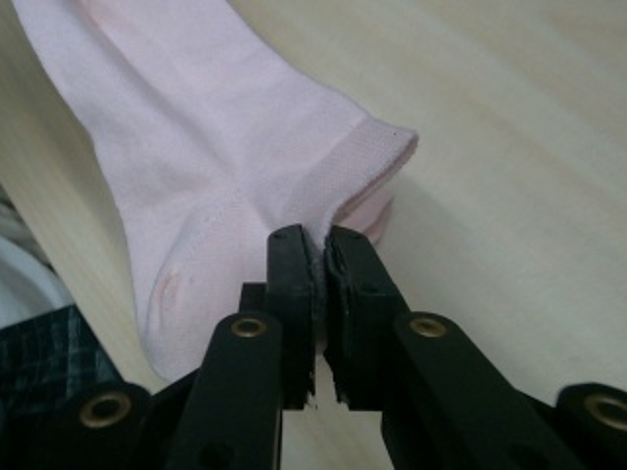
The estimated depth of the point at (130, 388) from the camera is 0.06 m.
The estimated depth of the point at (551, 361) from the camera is 0.16 m.
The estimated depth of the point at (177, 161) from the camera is 0.11 m.
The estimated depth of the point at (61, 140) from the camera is 0.20 m.
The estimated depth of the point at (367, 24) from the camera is 0.21 m.
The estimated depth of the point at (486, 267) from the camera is 0.17 m.
